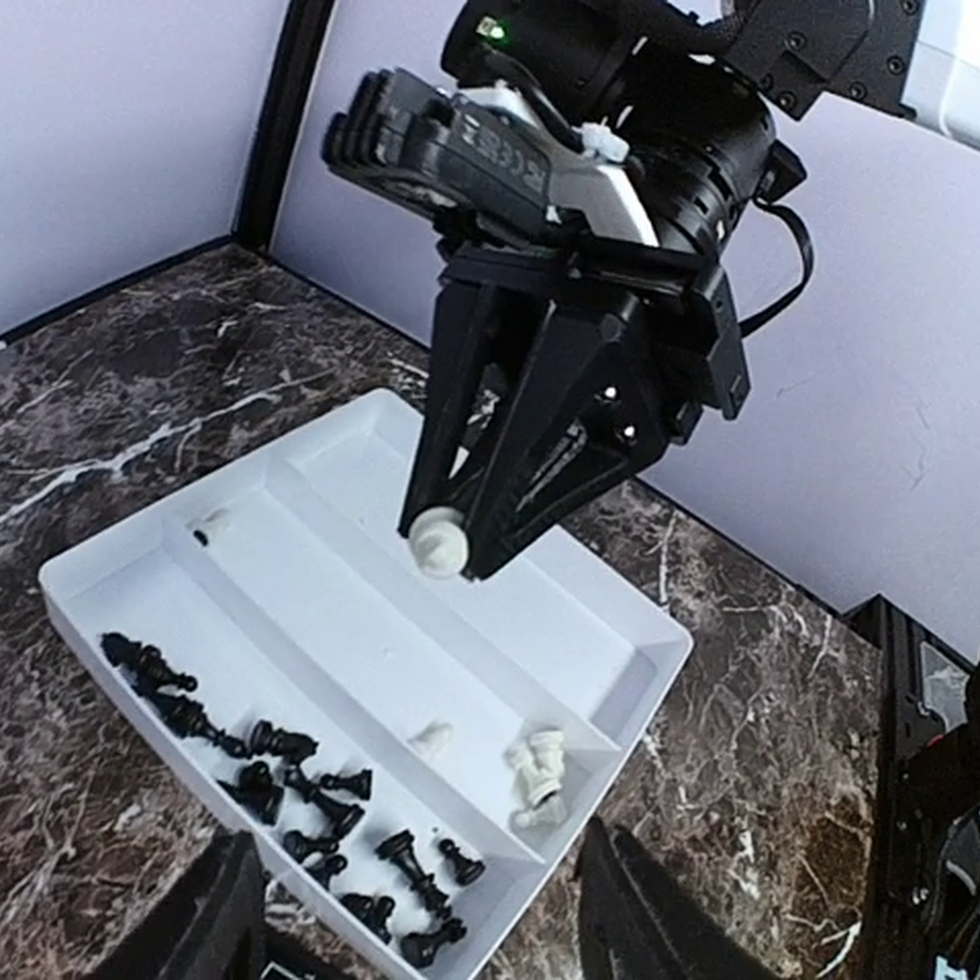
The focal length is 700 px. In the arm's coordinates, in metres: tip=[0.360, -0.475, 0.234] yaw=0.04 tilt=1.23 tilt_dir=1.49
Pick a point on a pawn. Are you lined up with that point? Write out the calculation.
Pawn: at (419, 948)
Going straight down, the gripper lands: below the picture
Gap right in the picture ≈ 0.066 m
Gap up in the picture ≈ 0.019 m
Picture right, in the arm's axes = (cos(yaw), sin(yaw)) = (cos(0.04), sin(0.04)) = (0.999, 0.040)
Picture up, in the arm's axes = (-sin(yaw), cos(yaw)) = (-0.040, 0.999)
Move = gap right · picture right + gap up · picture up = 0.066 · (0.999, 0.040) + 0.019 · (-0.040, 0.999) = (0.065, 0.022) m
Goal = tip + move = (0.360, -0.475) + (0.065, 0.022) = (0.425, -0.453) m
Distance to move = √(0.065² + 0.022²) = 0.069 m
Lined up (within 0.02 m)? 0.069 ≥ 0.02, so no
